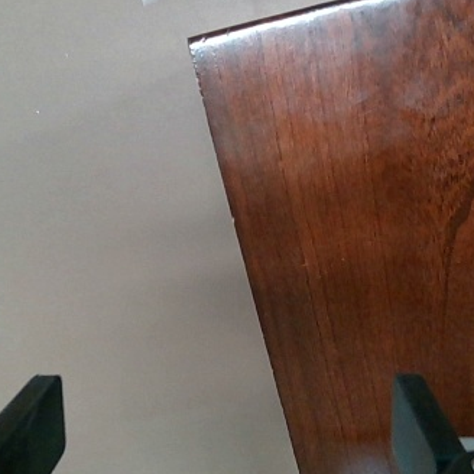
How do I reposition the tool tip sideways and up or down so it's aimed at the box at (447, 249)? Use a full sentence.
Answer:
Relative to where the gripper currently aims, the box at (447, 249) lies 12.3 centimeters to the right and 0.5 centimeters up.
